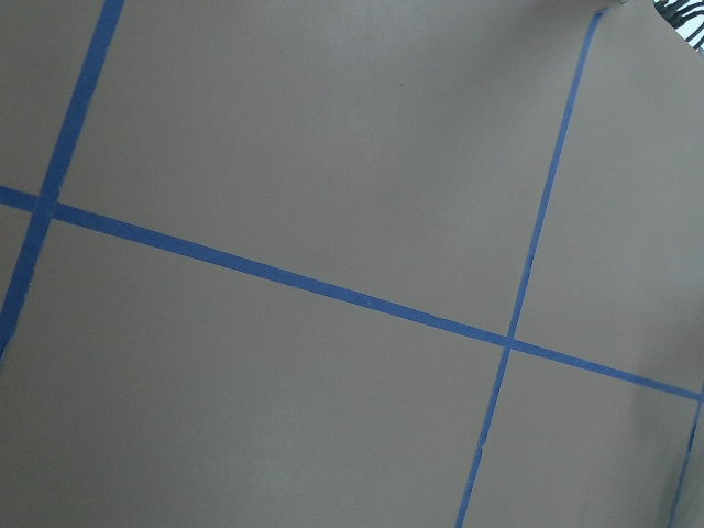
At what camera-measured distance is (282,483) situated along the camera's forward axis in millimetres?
386

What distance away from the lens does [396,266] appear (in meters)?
0.421

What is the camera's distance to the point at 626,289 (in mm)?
582

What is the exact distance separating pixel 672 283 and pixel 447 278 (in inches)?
14.16

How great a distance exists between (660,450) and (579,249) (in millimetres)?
318

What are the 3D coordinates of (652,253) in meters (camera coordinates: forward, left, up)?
(0.602, -0.354, 0.016)

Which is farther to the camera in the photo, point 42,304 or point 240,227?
point 240,227

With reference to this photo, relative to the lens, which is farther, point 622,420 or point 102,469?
point 622,420

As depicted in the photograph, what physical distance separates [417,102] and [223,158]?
16.9 cm

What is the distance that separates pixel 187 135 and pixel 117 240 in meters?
0.080

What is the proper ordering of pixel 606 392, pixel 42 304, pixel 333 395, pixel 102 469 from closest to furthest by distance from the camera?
pixel 42 304 < pixel 102 469 < pixel 333 395 < pixel 606 392

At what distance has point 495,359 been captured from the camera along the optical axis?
1.599 feet

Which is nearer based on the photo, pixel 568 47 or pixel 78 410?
pixel 78 410

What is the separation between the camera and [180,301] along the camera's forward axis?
33.7 centimetres

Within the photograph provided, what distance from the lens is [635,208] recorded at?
1.892 feet

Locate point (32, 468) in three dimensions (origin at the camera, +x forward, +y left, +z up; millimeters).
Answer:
(303, 190, -120)

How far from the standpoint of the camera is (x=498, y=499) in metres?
0.506

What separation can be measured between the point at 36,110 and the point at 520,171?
389 millimetres

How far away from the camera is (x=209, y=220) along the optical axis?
0.342 metres

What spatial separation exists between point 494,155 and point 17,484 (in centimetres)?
43.1

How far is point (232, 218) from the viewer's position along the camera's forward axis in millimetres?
350

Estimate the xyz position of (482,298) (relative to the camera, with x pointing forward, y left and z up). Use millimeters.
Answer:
(472, -119, -29)

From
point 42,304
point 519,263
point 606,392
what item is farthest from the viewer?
point 606,392
